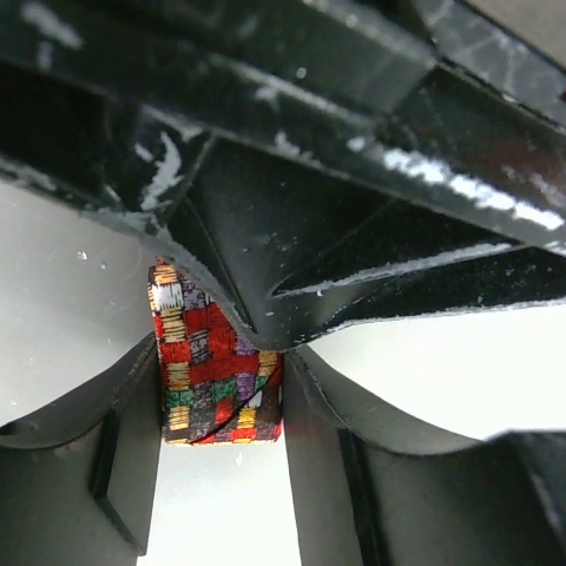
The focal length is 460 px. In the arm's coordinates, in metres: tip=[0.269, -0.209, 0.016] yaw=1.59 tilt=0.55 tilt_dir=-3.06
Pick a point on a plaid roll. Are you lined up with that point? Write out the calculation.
Plaid roll: pixel (222, 383)
Going straight down, the gripper lands at: (222, 343)
Offset right in the image ≈ 0.001 m
Offset up in the image ≈ 0.001 m
Image right, in the arm's axes = (cos(yaw), sin(yaw)) = (cos(1.59), sin(1.59)) = (-0.019, 1.000)
Image up, in the arm's axes = (-sin(yaw), cos(yaw)) = (-1.000, -0.019)
Move = offset right × image right + offset up × image up = 0.001 × (-0.019, 1.000) + 0.001 × (-1.000, -0.019) = (-0.001, 0.001) m
Target = tip + move = (0.269, -0.209) + (-0.001, 0.001) = (0.268, -0.208) m
Length of the move = √((-0.001)² + 0.001²) = 0.001 m
Lined up (within 0.02 m)? 0.001 < 0.02, so yes
